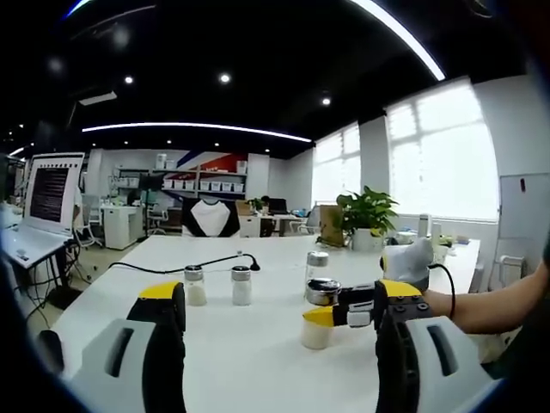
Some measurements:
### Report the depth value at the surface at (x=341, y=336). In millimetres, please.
254 mm.

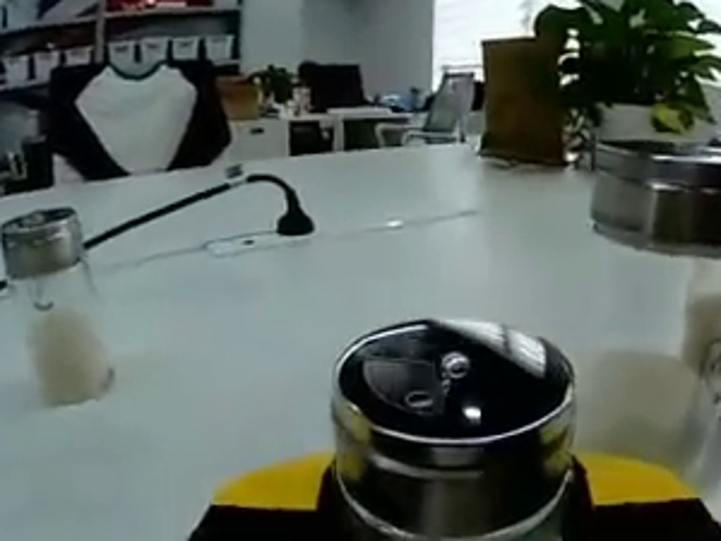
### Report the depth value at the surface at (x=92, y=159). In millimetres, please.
1007 mm.

